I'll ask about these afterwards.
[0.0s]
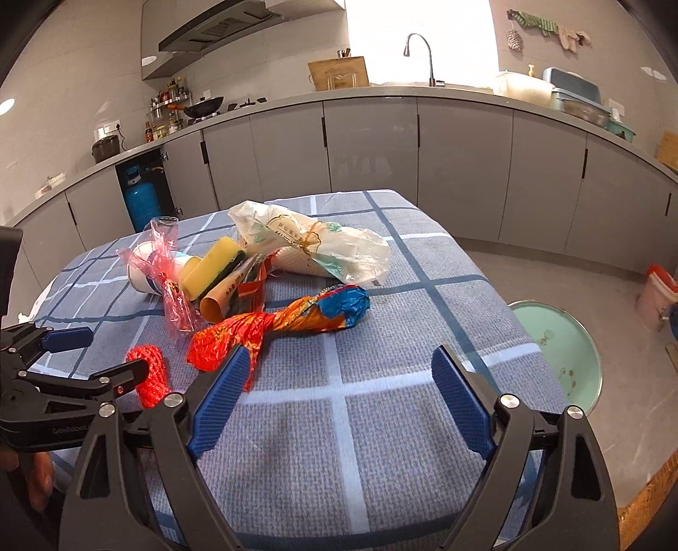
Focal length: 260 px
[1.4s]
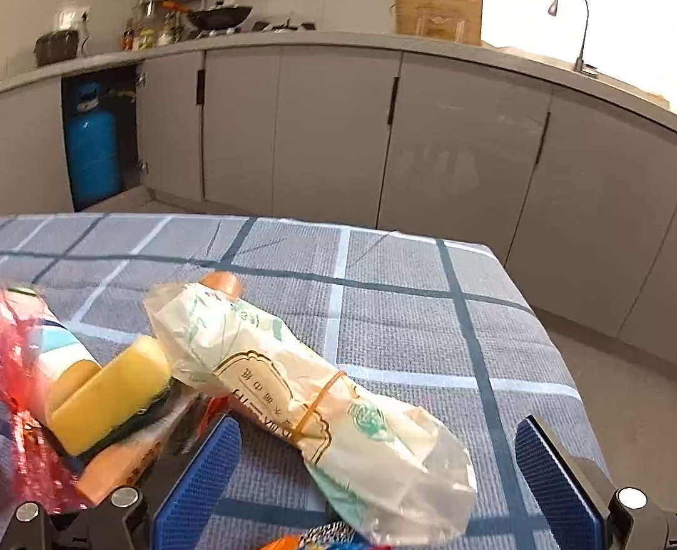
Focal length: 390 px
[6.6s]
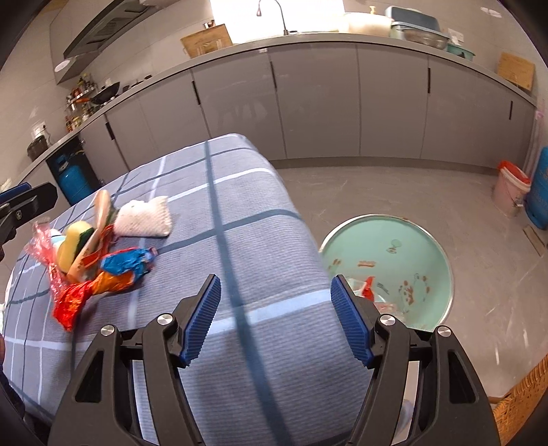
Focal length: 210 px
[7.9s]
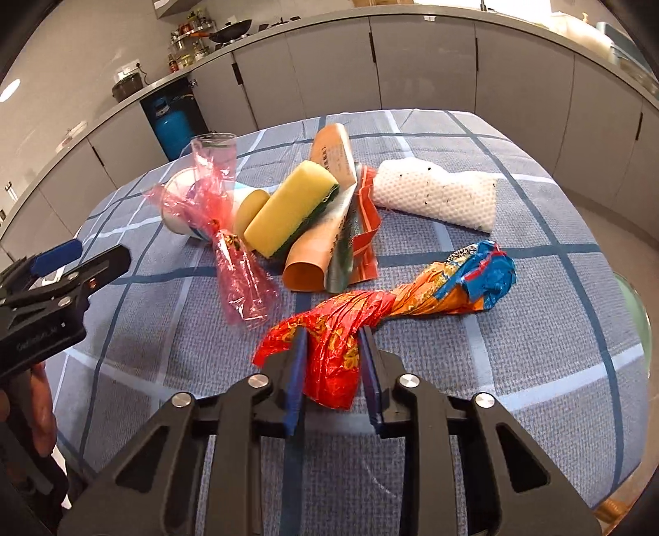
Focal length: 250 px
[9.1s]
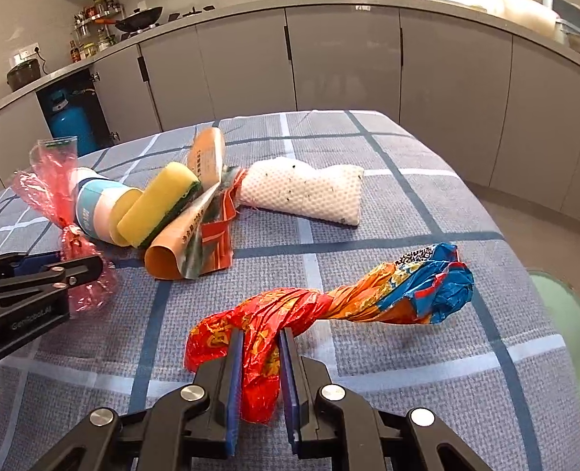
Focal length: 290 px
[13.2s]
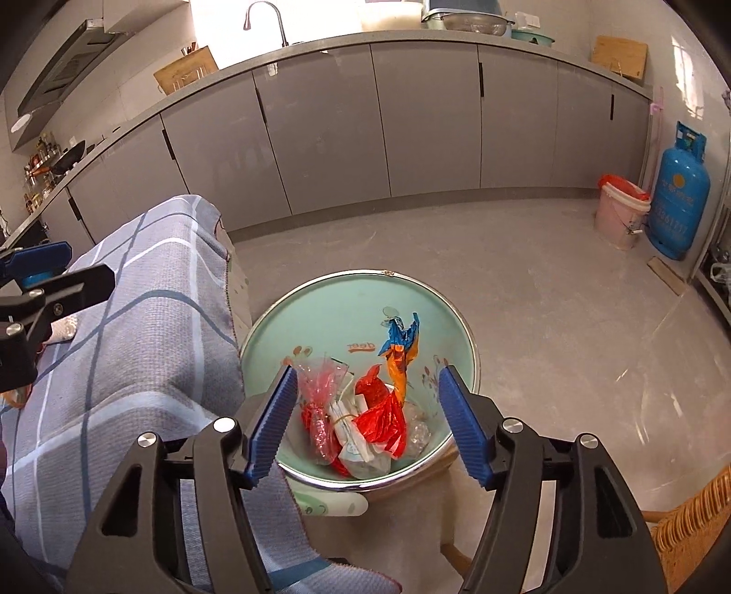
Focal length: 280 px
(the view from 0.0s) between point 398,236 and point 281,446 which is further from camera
point 398,236
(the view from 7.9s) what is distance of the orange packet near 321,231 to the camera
0.151m
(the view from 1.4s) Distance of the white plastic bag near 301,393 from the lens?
0.146m
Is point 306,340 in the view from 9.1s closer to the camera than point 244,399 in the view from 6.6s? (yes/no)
no
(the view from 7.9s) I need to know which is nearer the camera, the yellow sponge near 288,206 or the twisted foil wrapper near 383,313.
the twisted foil wrapper
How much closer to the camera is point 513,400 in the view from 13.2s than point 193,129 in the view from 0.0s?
0.698m
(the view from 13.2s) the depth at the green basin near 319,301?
0.310m
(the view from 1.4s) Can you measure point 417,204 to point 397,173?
0.113m
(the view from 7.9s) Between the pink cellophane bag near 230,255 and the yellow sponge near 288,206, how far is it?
0.047m
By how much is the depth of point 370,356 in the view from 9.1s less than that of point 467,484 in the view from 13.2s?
0.291m
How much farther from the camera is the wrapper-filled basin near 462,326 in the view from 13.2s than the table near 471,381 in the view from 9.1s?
0.124m
